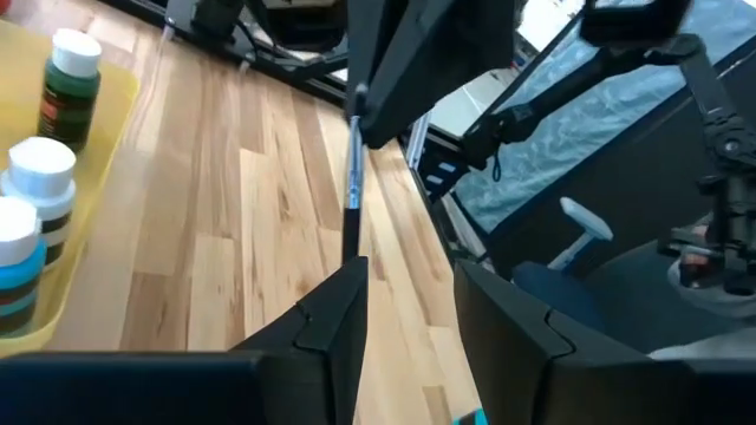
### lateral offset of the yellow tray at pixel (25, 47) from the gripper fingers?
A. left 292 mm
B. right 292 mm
A. left 292 mm

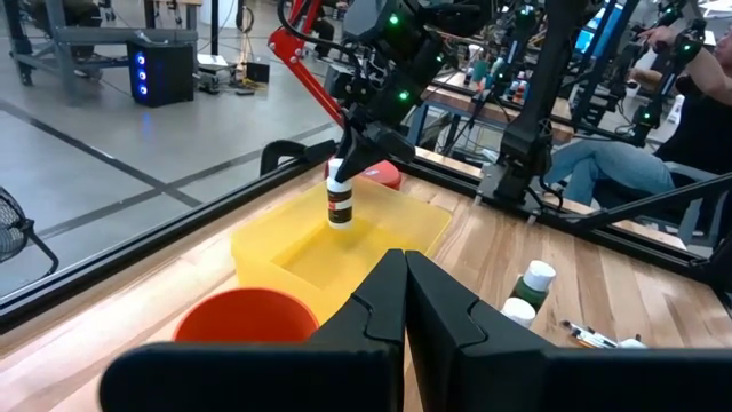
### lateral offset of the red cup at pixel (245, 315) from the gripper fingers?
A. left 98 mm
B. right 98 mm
A. left 98 mm

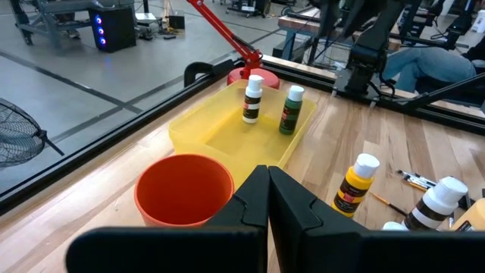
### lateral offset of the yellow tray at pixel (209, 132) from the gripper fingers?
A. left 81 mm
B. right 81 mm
A. left 81 mm

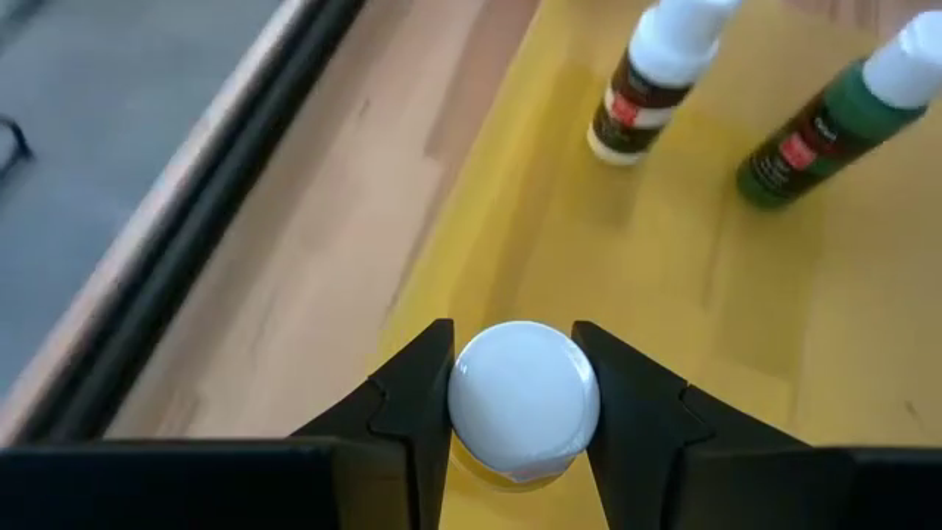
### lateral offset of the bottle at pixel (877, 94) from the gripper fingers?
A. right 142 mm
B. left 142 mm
A. right 142 mm

